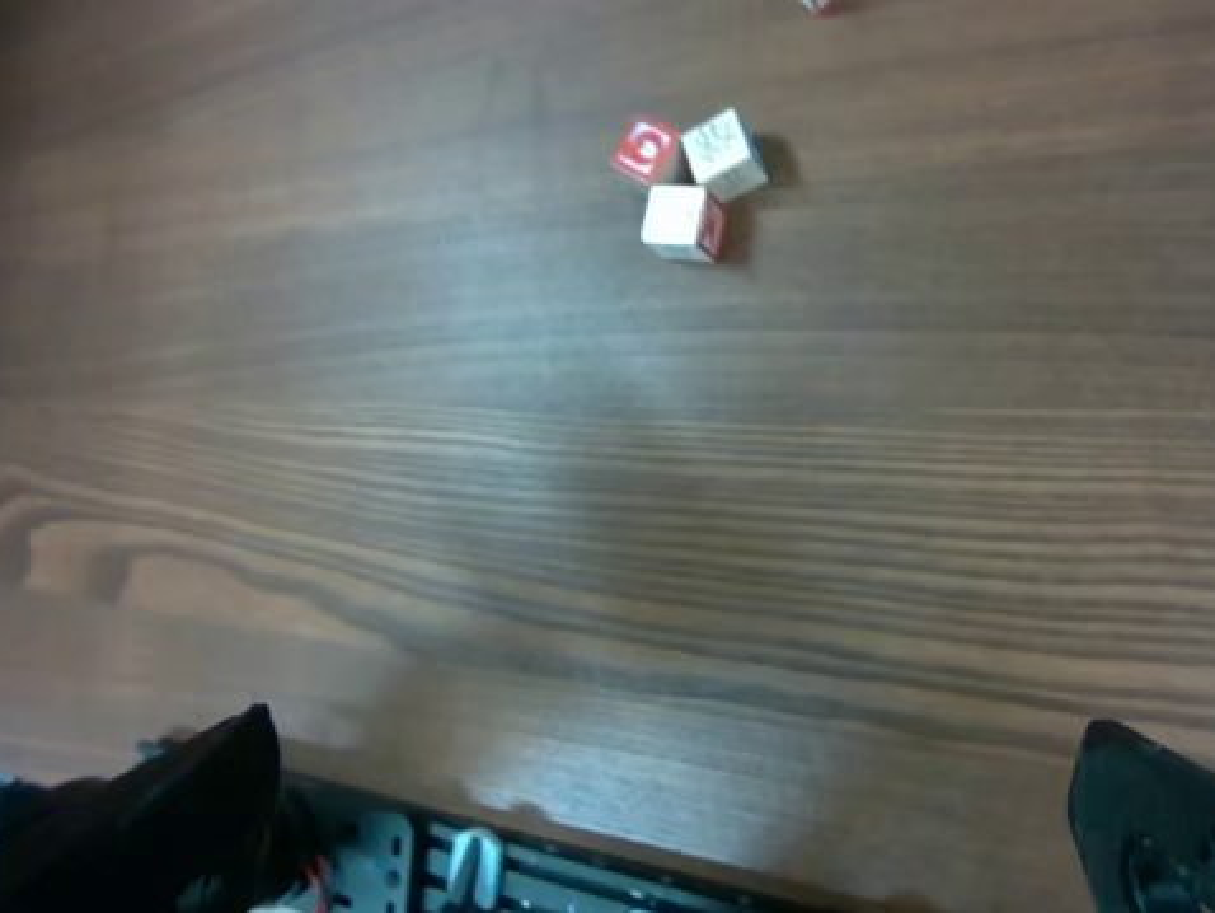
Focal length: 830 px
**Please tell me the depth of the pale wooden cube at (723, 153) as seen from the camera. Use inches. A rough figure will do. Answer in a sentence.**
The depth of the pale wooden cube at (723, 153) is 16 inches.

**What's the camera depth reading for the red-faced cube at (649, 161)? Use inches. A rough figure will do. Answer in a sentence.**
The depth of the red-faced cube at (649, 161) is 17 inches.

**Let me know whether the red-faced cube at (649, 161) exceeds 0.9 inches in width.**
Yep

